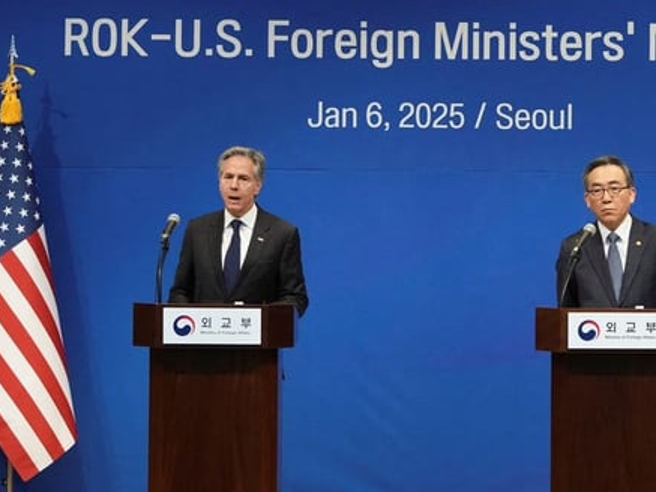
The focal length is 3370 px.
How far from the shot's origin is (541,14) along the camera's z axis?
1399 centimetres

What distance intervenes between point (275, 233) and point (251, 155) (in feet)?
1.25

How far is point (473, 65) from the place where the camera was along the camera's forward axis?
1403cm

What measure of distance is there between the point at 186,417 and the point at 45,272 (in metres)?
3.29

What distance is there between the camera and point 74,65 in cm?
1413

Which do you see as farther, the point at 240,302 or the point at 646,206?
the point at 646,206

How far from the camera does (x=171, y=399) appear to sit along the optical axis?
34.3 feet

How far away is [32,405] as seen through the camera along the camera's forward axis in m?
13.5

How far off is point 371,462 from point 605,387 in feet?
12.7

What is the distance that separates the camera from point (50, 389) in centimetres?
1353

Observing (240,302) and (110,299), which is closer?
(240,302)

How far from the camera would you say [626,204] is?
11.3m

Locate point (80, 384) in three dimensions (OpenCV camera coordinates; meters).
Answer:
(-1.04, 0.58, 14.20)

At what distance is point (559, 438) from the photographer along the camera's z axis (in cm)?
1042

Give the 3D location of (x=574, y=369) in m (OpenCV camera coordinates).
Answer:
(0.76, 0.38, 10.44)

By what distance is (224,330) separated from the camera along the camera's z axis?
10277mm

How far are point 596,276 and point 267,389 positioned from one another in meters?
1.38

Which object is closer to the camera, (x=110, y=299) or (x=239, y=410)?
(x=239, y=410)

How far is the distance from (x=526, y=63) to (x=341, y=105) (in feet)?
2.59

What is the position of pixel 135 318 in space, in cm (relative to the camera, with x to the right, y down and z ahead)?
(-59, 22, 1039)

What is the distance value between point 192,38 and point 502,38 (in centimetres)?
129
